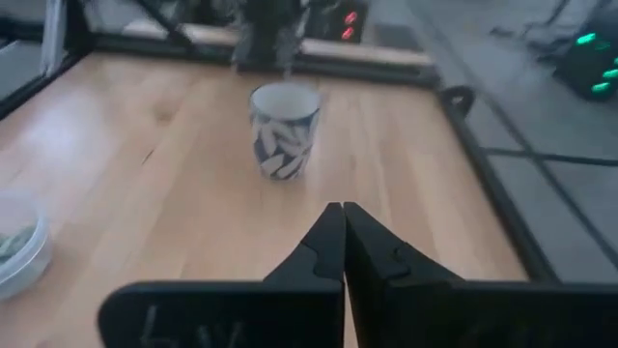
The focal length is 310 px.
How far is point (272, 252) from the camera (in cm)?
34.5
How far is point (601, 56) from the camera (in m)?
2.859
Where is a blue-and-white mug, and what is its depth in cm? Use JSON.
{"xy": [284, 101], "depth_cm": 40.1}
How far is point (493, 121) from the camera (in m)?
2.461
